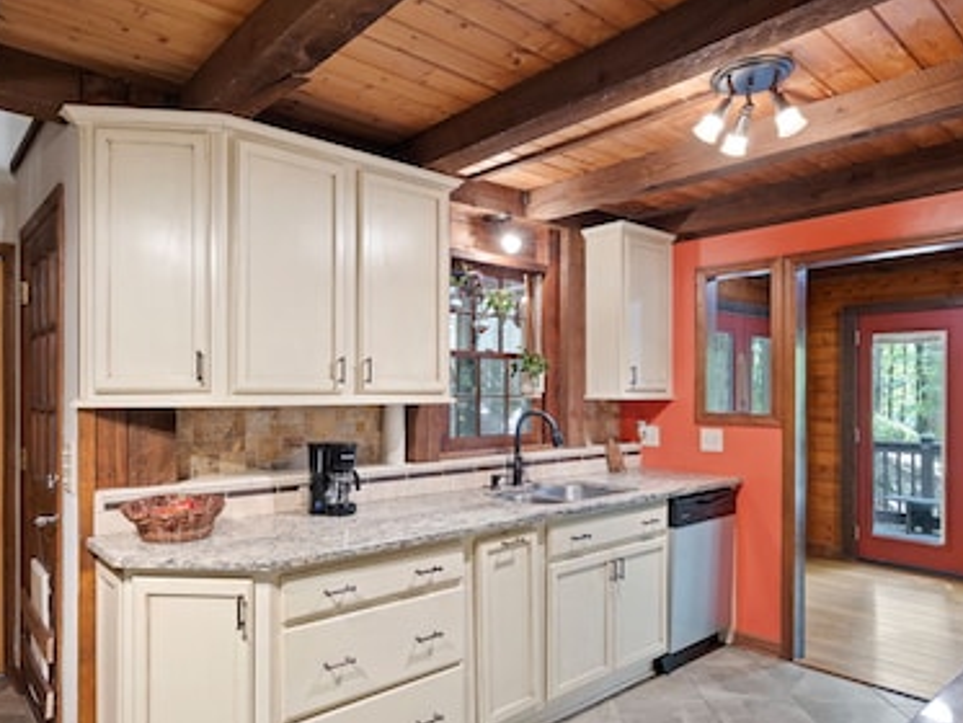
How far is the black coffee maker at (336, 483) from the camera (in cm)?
267.8
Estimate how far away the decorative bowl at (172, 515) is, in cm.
217.8
